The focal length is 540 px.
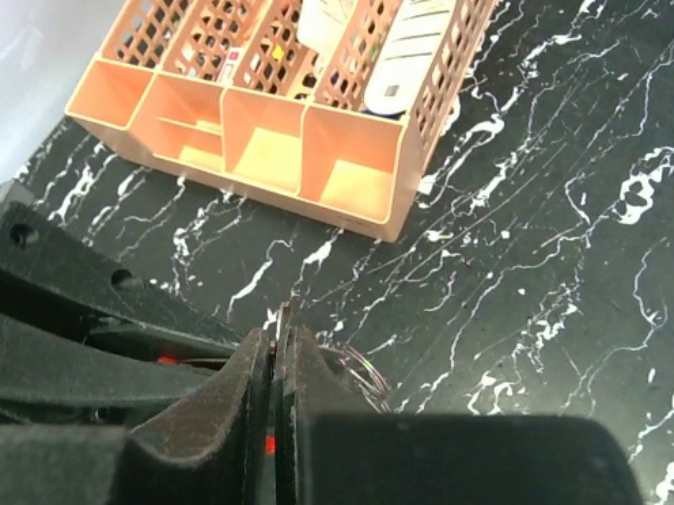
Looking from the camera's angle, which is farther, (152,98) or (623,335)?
(152,98)

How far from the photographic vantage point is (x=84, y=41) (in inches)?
24.96

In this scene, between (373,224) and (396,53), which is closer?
(373,224)

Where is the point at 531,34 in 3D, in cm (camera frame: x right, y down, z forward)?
(17.4, -19.5, 49.6)

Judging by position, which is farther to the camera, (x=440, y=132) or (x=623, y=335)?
(x=440, y=132)

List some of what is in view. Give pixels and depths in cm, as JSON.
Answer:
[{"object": "orange slotted file rack", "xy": [277, 124], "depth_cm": 48.3}]

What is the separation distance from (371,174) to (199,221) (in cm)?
17.6

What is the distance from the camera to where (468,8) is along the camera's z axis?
0.451 m

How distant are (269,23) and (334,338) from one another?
0.930 ft

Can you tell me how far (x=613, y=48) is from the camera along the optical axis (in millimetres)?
470

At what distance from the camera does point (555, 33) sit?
1.609 ft

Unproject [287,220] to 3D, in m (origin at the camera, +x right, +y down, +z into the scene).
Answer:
(-0.047, -0.029, 0.497)

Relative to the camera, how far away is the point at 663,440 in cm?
36.1

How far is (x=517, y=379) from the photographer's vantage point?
39.8cm

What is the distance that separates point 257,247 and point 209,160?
0.107 m

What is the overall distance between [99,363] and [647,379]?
0.366m

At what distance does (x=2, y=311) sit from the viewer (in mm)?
153

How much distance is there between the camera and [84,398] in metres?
0.147
